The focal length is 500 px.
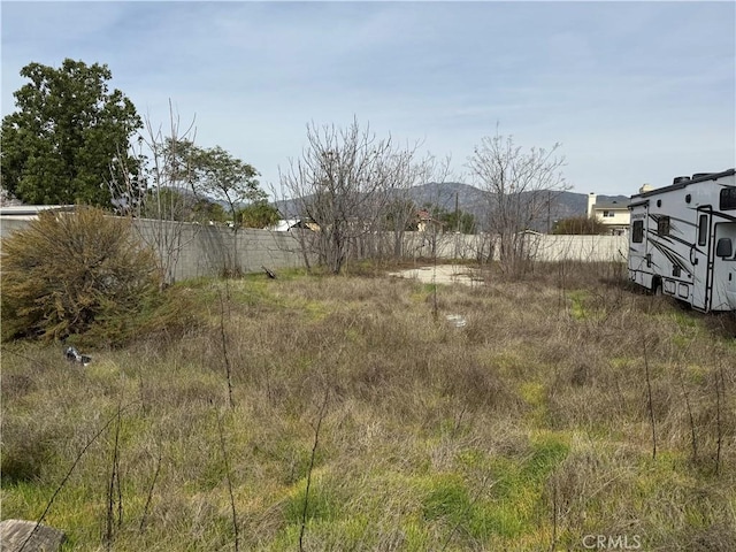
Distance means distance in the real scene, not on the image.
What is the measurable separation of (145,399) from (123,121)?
29185 mm

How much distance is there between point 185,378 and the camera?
489 centimetres

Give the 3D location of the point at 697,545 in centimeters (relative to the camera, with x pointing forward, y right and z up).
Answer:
(230, 151, -124)

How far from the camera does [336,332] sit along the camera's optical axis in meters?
7.08

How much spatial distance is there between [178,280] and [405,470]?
39.1 feet

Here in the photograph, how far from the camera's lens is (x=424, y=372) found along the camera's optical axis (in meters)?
5.12

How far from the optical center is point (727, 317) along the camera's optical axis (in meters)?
7.93

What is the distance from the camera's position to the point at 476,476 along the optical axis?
3039mm

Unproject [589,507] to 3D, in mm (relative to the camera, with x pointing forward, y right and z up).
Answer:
(2707, 1193, -1249)

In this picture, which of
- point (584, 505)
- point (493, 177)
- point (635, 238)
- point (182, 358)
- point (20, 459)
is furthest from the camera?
point (493, 177)

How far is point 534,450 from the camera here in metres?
3.39

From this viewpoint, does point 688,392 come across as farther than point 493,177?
No

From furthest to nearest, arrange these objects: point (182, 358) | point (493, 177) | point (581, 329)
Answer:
1. point (493, 177)
2. point (581, 329)
3. point (182, 358)

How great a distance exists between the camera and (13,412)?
396 cm

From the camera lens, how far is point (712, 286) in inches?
327

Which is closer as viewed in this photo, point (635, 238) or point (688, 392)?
point (688, 392)

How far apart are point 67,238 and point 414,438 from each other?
5382 millimetres

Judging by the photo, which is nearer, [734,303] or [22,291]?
[22,291]

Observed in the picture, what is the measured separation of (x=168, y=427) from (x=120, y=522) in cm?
114

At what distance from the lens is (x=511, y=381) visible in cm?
507

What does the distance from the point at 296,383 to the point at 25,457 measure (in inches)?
84.9

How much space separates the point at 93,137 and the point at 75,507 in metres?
28.0

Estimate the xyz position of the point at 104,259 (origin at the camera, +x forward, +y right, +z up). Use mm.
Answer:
(6652, -3495, 221)
